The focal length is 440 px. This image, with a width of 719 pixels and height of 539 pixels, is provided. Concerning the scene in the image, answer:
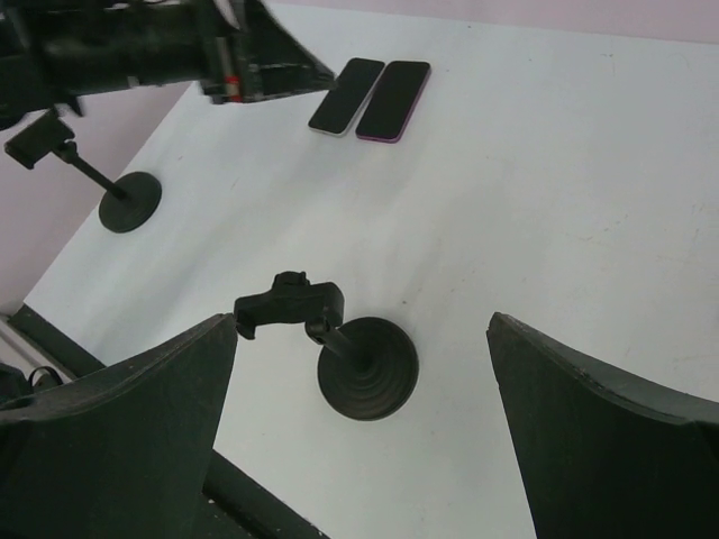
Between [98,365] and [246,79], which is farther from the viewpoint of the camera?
[98,365]

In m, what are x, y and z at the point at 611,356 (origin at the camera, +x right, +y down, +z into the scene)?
(0.238, 0.081, 0.419)

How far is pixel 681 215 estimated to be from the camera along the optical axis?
45.5 centimetres

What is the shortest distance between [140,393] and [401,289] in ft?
1.43

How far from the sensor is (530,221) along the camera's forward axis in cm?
50.2

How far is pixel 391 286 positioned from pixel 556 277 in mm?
181

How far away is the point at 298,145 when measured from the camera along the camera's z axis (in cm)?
66.3

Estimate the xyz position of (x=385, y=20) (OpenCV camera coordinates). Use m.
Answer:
(0.035, -0.418, 0.723)

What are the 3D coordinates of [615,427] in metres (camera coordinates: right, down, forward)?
(0.043, 0.027, 0.074)

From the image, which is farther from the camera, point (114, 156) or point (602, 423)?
point (114, 156)

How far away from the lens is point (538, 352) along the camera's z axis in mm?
108

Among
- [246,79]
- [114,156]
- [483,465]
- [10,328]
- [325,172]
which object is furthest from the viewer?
[114,156]

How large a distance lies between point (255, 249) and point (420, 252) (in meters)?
0.23

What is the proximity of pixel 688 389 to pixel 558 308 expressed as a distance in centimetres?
12.9

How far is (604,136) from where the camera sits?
519mm

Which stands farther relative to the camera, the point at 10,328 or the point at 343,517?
the point at 10,328

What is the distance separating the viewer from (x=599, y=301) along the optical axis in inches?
17.45

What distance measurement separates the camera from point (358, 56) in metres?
0.71

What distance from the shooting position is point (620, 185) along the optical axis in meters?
0.49

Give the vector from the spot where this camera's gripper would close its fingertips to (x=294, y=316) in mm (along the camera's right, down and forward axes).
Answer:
(-47, 14, 157)

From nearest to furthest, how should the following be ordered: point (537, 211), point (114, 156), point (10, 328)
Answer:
point (537, 211) < point (10, 328) < point (114, 156)

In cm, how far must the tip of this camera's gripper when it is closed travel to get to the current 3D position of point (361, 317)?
36.7

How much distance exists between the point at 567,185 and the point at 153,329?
0.56 meters

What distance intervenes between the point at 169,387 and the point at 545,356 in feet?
0.29

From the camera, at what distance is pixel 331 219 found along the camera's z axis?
586mm

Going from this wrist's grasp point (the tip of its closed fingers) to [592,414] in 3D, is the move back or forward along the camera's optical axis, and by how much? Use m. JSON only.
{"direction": "back", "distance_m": 0.068}

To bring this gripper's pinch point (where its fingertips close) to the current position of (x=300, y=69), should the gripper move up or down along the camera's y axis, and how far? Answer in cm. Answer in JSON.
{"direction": "up", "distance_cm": 18.3}
